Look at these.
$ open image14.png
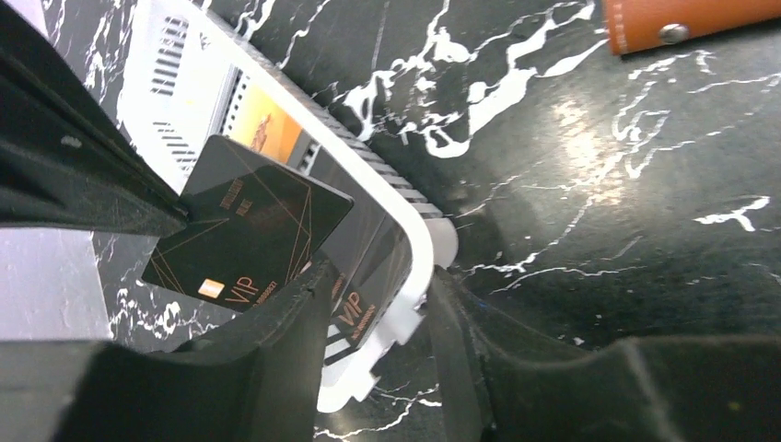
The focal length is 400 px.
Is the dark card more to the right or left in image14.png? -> left
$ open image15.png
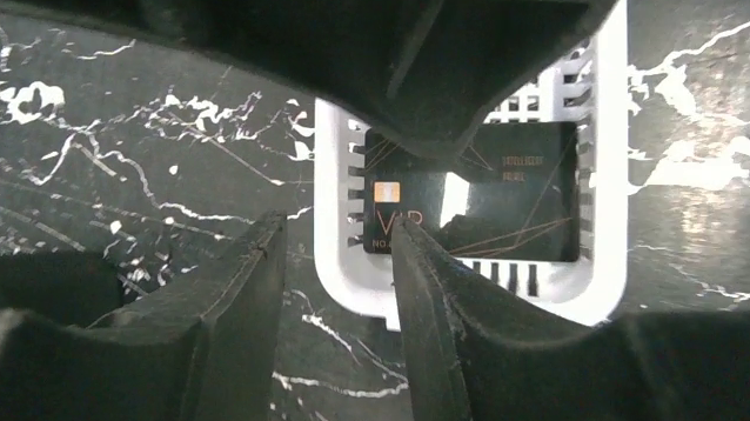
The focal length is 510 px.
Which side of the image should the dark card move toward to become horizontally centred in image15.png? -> left
